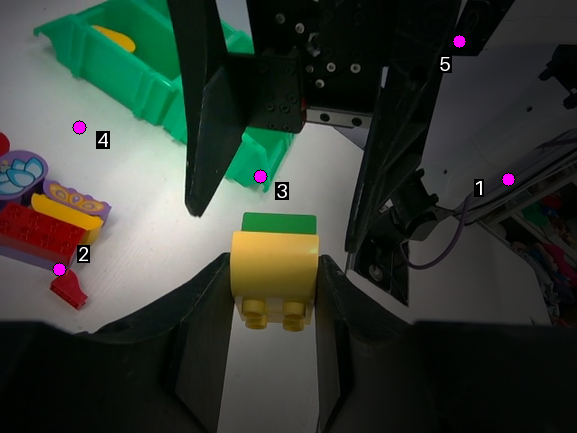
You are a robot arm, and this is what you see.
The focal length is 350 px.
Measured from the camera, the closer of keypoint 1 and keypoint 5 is keypoint 5.
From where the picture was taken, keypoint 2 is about 0.32 metres away.
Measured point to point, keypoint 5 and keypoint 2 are 0.35 metres apart.
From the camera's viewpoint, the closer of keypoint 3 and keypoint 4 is keypoint 4.
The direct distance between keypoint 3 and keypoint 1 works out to 0.55 metres.
